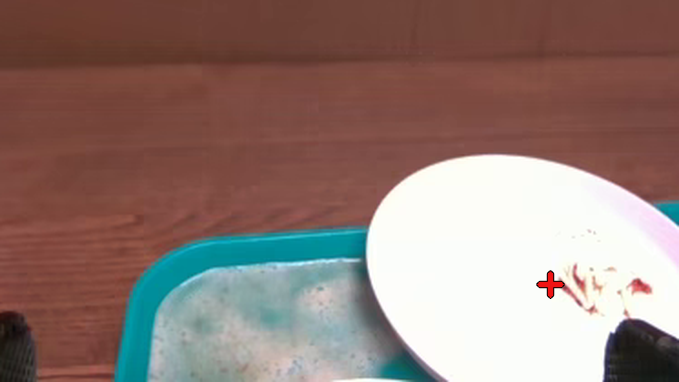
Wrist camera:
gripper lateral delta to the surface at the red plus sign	13.0 cm to the right.
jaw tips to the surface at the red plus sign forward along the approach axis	19.1 cm.
